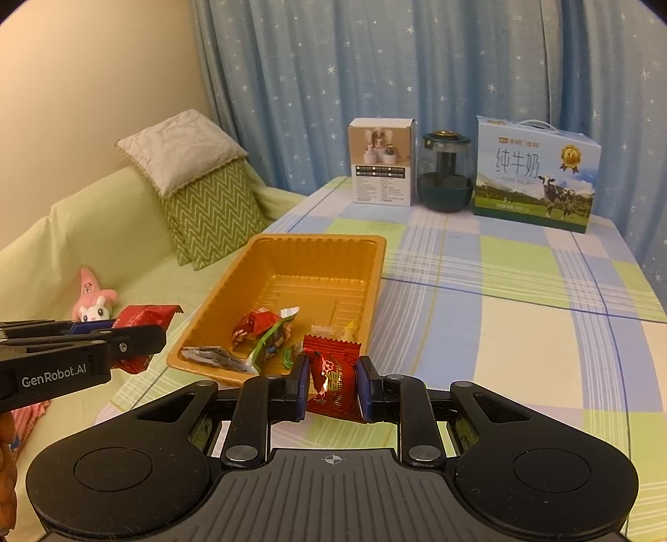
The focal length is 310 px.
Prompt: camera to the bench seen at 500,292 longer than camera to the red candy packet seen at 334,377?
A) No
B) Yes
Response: B

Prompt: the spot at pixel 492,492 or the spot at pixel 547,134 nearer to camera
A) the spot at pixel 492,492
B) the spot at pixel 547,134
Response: A

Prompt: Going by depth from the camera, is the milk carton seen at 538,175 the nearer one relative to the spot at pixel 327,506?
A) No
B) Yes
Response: A

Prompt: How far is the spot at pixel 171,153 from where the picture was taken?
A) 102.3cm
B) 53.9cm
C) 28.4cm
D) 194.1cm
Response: A

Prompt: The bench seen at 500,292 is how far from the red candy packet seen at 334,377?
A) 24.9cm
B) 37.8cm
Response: B

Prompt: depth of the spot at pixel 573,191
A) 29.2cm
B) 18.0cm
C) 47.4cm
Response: C

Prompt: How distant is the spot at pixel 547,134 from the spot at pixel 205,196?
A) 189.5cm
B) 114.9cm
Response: B

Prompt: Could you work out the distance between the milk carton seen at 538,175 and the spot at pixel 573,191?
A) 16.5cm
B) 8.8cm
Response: B

